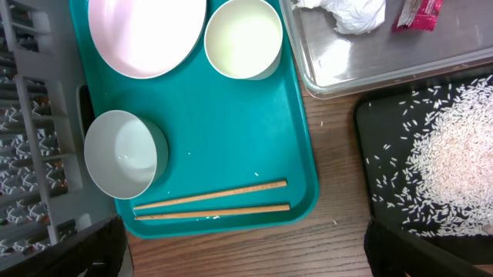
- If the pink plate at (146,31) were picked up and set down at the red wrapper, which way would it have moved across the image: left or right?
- right
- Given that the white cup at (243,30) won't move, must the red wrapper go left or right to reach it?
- left
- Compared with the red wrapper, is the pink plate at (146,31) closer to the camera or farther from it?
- farther
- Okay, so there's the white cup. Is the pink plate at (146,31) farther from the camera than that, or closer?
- farther
